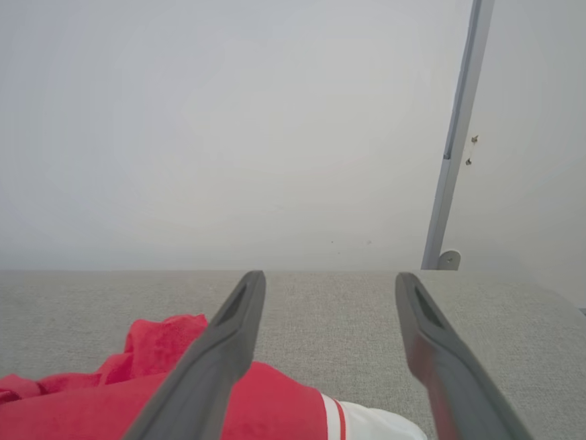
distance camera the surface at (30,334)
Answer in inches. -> 13.0 in
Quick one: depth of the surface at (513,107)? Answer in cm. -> 50.1 cm
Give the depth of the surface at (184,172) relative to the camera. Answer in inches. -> 20.2 in
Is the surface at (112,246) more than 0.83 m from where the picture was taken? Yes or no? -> no
